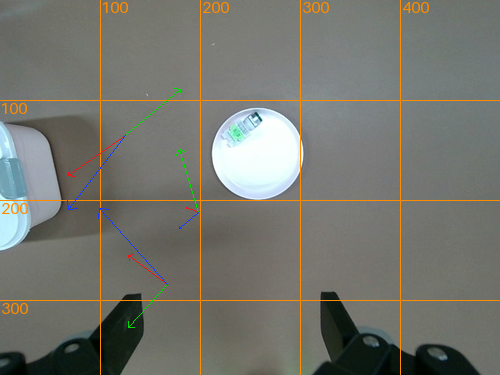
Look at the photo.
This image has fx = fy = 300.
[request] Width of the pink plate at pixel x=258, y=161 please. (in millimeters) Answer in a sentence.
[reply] The physical width of the pink plate at pixel x=258, y=161 comes out to 186 millimetres.
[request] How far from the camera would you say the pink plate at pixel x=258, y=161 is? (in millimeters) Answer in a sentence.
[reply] Relative to the camera, the pink plate at pixel x=258, y=161 sits at a depth of 630 millimetres.
